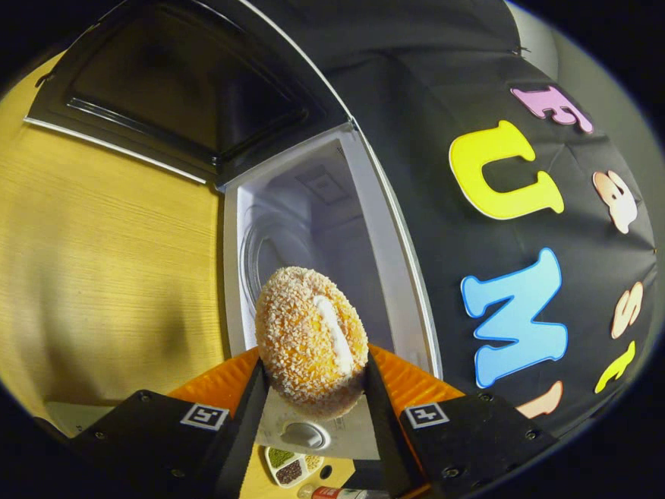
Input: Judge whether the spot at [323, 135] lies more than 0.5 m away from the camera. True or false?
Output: False
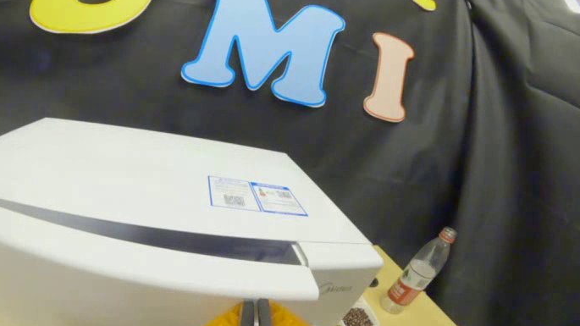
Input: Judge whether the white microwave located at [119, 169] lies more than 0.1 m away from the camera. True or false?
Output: True
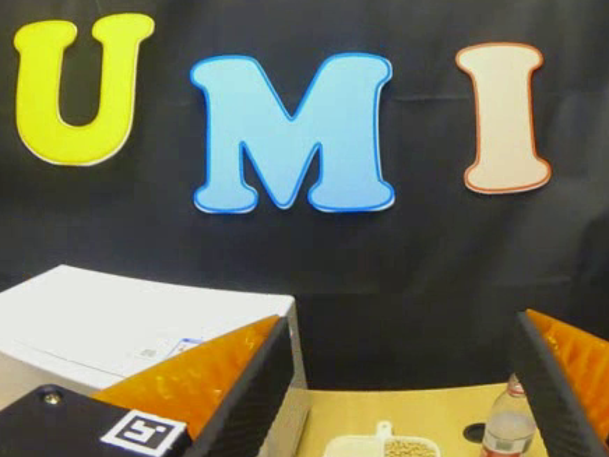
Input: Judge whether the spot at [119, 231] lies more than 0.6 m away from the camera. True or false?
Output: True
